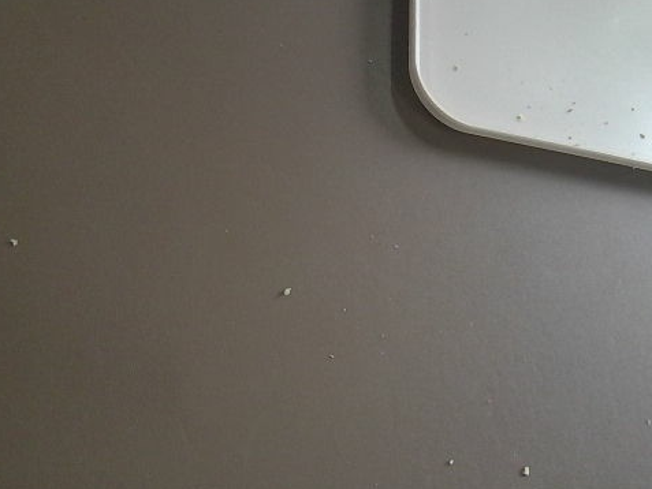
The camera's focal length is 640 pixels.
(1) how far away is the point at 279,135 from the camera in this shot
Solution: About 30.9 cm
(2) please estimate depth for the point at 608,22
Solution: About 40.1 cm
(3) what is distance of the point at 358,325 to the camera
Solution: About 29.4 cm
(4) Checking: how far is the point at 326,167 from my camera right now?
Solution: About 31.2 cm
